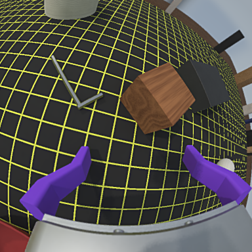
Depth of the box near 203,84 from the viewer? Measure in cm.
16.5 cm.

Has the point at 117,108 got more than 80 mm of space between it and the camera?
yes

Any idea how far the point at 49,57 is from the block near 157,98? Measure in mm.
145 mm or so.

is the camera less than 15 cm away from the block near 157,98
yes

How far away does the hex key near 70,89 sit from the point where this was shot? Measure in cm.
Depth: 12.4 cm.

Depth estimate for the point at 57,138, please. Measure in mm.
Its depth is about 113 mm.

